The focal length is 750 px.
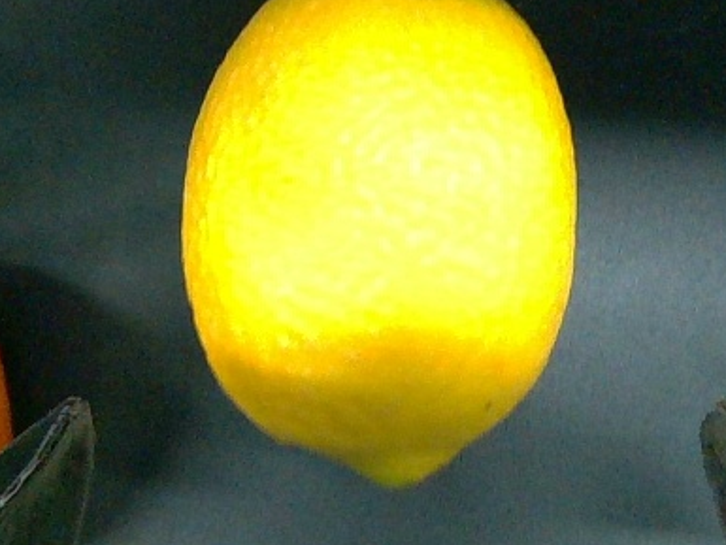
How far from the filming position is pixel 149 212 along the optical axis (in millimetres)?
159

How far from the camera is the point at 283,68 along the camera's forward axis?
10.1 cm

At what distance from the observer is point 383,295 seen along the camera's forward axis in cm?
9.5

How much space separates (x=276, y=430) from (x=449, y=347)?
0.101 ft

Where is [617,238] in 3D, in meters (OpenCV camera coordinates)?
(0.049, -0.007, 0.148)

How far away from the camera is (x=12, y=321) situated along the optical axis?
159 mm

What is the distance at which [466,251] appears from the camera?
0.10 meters

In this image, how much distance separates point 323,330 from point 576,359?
67mm

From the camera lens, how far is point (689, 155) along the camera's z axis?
0.15 meters

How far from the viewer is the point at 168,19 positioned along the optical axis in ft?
0.55

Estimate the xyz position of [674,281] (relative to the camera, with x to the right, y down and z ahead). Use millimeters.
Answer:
(59, 2, 146)

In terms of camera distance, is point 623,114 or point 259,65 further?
point 623,114

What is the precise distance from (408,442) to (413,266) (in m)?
0.03

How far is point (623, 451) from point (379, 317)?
7.1cm

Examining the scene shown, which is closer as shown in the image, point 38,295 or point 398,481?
point 398,481

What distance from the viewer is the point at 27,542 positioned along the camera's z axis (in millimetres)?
81

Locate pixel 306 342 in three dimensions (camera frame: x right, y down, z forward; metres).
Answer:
(-0.007, 0.009, 0.098)

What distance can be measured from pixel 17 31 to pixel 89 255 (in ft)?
0.19

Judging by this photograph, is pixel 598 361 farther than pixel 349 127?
Yes

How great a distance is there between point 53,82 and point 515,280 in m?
0.12

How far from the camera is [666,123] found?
0.496 ft
